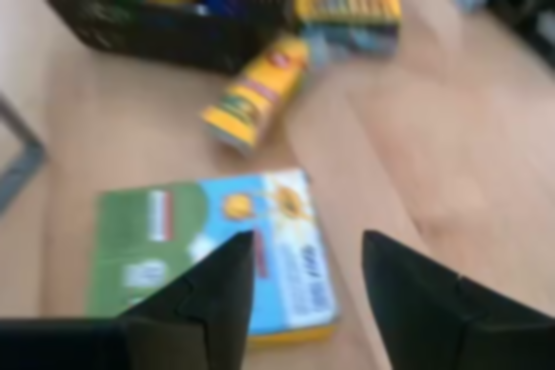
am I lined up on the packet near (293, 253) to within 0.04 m Yes
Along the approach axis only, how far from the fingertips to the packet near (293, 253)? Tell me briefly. About 0.041 m along the axis.
